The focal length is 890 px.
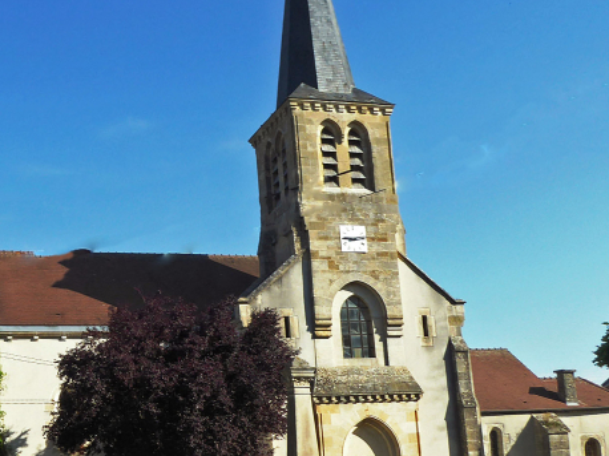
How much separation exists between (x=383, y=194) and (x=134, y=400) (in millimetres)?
11521

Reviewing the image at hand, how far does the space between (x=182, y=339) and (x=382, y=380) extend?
702 cm

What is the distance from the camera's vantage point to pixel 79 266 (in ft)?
103

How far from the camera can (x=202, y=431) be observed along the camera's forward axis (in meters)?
21.9

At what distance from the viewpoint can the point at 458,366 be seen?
1098 inches

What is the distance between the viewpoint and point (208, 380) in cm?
2224

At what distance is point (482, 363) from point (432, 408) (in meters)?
7.55

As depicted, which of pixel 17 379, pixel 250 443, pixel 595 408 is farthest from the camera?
pixel 595 408

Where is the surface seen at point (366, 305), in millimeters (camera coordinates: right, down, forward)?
(1975, 2454, 28434)

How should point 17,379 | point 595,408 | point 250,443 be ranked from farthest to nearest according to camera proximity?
point 595,408 > point 17,379 > point 250,443

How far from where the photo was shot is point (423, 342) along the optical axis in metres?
28.3

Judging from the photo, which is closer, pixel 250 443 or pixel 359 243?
pixel 250 443

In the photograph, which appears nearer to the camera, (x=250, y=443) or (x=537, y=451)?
(x=250, y=443)

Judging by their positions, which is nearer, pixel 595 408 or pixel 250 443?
pixel 250 443

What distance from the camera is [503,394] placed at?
32540 mm

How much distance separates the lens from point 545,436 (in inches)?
1203

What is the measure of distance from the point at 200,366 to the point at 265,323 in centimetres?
268

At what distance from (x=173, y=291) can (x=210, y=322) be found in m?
7.40

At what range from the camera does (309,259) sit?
2806 cm

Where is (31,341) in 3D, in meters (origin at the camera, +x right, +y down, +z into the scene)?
(-8.30, 3.43, 27.55)

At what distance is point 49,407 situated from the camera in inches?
1065

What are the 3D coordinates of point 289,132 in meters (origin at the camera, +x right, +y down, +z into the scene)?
(-0.51, -3.21, 29.78)

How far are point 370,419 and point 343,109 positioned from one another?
405 inches
